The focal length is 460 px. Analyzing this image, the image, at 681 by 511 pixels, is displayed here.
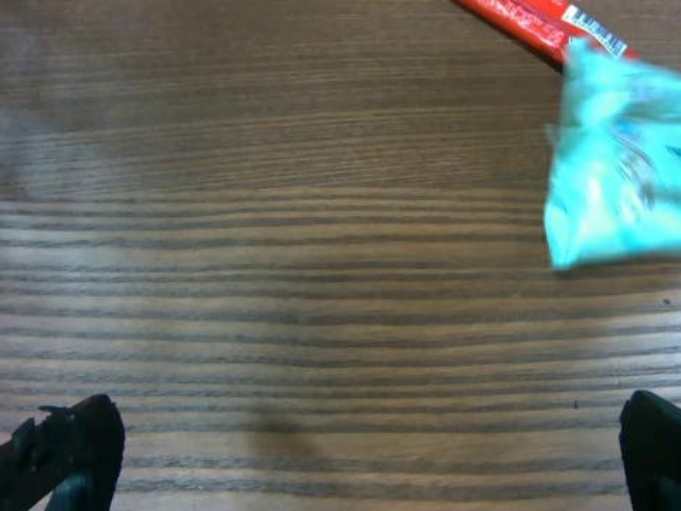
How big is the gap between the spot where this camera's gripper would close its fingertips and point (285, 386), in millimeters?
77

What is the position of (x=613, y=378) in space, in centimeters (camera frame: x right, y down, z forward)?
(10.5, 4.7, 16.7)

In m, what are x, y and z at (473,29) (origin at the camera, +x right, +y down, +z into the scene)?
(0.061, -0.105, 0.208)

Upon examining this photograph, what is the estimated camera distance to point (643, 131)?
0.538 feet

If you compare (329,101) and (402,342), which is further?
(329,101)

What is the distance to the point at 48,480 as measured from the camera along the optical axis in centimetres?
7.5

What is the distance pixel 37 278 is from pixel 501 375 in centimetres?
17.3

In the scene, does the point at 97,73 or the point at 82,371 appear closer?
the point at 82,371

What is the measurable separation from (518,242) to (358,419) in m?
0.093

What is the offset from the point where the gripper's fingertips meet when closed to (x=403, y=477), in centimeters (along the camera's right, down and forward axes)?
(1.4, 4.3, 6.3)

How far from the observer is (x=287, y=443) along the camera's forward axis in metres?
0.161

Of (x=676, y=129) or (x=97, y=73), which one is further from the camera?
(x=97, y=73)

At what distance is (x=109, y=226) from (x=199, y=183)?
36 mm

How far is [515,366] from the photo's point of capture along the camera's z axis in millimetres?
168

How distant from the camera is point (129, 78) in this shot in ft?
0.649

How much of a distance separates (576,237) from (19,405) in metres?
0.205

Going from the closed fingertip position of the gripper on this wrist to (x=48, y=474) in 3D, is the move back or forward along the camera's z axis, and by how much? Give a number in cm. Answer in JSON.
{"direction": "back", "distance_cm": 2.0}

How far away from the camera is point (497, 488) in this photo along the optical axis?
0.157 meters

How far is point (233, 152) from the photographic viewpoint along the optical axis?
189 mm

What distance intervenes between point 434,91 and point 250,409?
0.488ft

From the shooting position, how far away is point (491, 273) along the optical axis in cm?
17.7

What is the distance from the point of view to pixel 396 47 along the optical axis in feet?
0.669

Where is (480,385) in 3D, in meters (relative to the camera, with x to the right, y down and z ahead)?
(0.052, 0.048, 0.166)

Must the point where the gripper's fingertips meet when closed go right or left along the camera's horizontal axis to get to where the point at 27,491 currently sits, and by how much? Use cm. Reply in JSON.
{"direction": "left", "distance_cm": 5.4}

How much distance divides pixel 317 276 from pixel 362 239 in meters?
0.023
